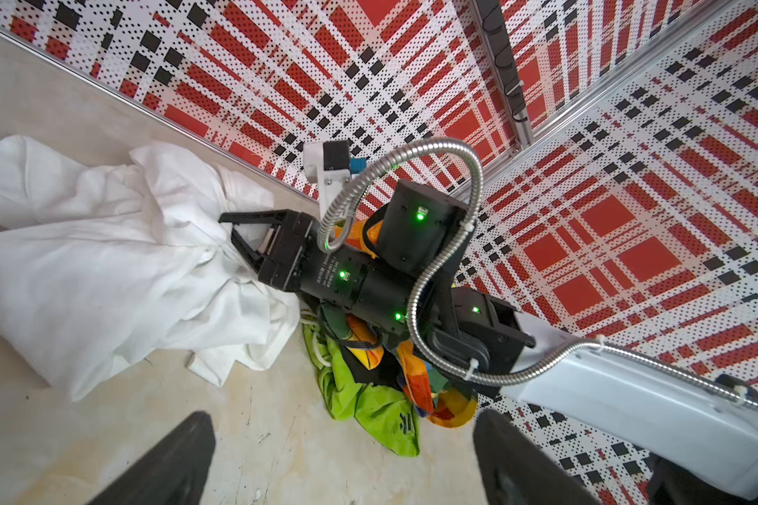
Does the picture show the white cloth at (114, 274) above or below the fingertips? above
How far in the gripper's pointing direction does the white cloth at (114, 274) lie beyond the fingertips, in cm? 12.8 cm
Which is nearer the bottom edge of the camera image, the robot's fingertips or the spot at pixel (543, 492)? the spot at pixel (543, 492)
